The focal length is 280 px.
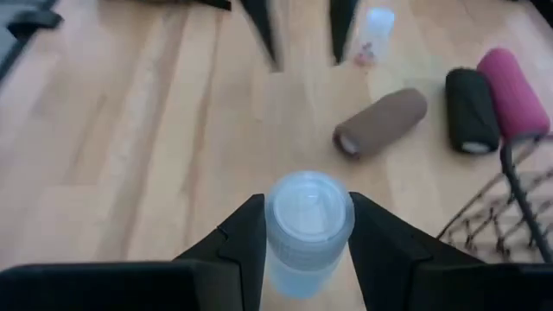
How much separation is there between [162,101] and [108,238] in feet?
0.50

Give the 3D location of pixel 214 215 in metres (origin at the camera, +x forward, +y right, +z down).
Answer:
(0.249, -0.056, 0.052)

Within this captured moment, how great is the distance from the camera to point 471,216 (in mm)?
259

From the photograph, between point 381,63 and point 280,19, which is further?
point 280,19

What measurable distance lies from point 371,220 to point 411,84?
0.31 meters

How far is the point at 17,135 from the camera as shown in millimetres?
280

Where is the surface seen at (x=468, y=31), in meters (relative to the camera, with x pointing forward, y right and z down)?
(0.400, 0.276, -0.182)

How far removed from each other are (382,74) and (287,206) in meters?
0.31

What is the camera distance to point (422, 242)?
0.07 metres

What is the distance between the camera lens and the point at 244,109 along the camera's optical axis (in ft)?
1.02

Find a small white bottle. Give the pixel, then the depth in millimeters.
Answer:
(307, 218), 94 millimeters

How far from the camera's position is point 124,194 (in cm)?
25.4

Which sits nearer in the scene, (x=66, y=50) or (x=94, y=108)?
(x=94, y=108)

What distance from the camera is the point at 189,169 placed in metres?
0.27

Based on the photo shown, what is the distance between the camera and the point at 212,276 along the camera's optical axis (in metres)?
0.04

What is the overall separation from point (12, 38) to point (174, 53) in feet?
0.67

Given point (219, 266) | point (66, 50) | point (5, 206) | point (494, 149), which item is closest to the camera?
point (219, 266)

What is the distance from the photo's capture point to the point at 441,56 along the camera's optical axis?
1.213 ft
